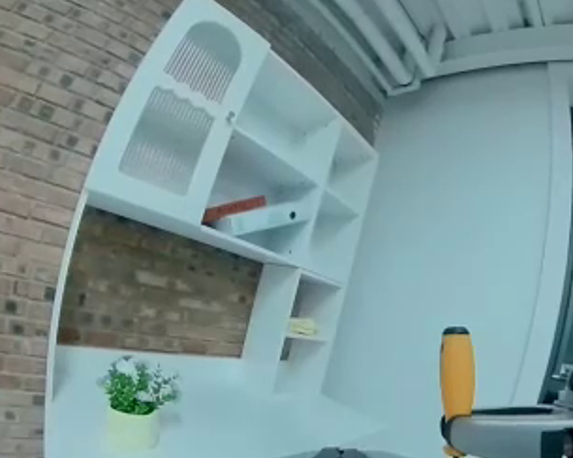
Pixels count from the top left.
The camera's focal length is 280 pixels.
distance the screwdriver at (455,385) and the surface at (372,87)
Answer in millimetres. Answer in JSON.
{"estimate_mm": 2037}
